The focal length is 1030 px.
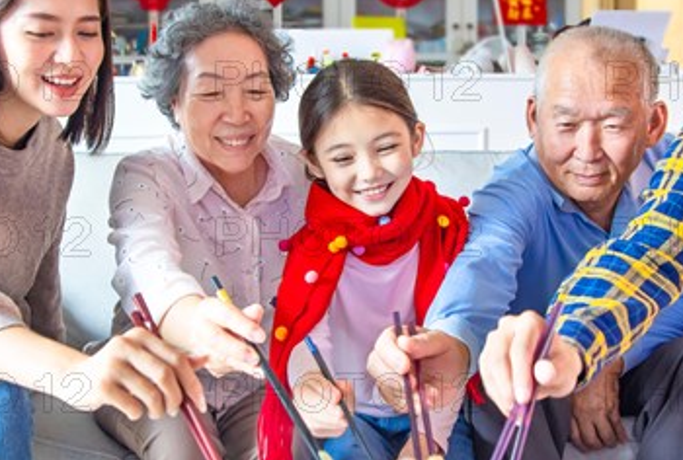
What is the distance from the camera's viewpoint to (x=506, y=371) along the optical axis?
963 mm

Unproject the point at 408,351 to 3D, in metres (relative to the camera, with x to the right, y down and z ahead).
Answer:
(0.07, 0.13, 1.09)

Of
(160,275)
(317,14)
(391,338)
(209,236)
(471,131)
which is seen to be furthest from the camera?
(317,14)

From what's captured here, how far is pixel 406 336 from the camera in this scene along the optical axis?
1104 millimetres

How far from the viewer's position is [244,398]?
167 centimetres

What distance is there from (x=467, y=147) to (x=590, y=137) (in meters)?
1.71

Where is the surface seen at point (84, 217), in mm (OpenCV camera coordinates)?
(-502, -23, 2070)

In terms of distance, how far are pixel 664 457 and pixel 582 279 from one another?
0.47 meters

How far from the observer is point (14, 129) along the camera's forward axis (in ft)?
5.28

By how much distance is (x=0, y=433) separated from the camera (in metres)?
1.49

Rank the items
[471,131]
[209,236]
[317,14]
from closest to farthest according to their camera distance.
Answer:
[209,236] → [471,131] → [317,14]

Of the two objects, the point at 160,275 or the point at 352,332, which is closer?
the point at 160,275

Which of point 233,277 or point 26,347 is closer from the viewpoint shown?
point 26,347

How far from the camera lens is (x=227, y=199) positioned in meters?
1.68

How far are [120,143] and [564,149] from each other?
2026 mm

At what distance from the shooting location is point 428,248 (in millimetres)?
1681

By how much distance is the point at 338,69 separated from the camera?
5.32ft

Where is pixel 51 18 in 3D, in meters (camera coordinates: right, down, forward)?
(-0.42, -0.30, 1.54)

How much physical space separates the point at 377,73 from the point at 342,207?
22 centimetres

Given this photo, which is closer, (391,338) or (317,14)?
(391,338)

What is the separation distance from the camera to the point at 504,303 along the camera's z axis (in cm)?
153

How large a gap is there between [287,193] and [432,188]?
0.24m

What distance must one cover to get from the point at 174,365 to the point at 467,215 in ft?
2.91
